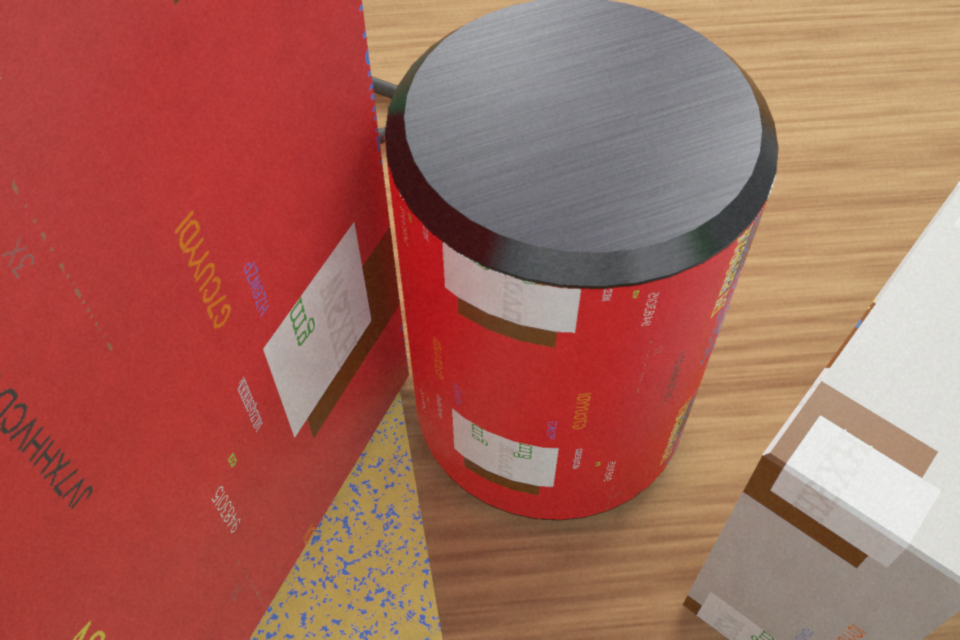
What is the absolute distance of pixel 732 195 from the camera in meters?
0.169

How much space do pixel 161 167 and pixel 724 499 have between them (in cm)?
17.6

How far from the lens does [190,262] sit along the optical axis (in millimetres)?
149

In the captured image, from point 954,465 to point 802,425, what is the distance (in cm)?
2.6

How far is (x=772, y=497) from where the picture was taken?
17.8 cm

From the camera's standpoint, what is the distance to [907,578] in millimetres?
166

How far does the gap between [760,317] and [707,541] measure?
0.241ft

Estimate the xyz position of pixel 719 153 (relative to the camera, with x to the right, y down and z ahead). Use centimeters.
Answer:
(4.3, -3.0, 17.5)

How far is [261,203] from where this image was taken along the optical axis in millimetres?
163

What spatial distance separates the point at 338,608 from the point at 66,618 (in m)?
0.093

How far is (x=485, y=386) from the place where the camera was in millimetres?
201

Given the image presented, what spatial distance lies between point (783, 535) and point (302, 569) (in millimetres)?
121

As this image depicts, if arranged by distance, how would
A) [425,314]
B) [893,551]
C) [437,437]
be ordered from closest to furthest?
1. [893,551]
2. [425,314]
3. [437,437]

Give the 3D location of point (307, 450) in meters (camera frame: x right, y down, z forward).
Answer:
(-0.040, 0.030, 0.224)

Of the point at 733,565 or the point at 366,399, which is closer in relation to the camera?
the point at 733,565

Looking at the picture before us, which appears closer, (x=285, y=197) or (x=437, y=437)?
(x=285, y=197)

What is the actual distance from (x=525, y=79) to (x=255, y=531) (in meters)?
0.112

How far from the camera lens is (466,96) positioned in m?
0.183

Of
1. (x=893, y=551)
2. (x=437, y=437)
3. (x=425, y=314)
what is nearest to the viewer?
(x=893, y=551)

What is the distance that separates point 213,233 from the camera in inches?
6.01

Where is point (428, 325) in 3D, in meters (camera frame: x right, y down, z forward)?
(-0.011, 0.001, 0.201)

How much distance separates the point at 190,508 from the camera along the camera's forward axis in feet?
0.591

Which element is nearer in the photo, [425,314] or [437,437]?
[425,314]
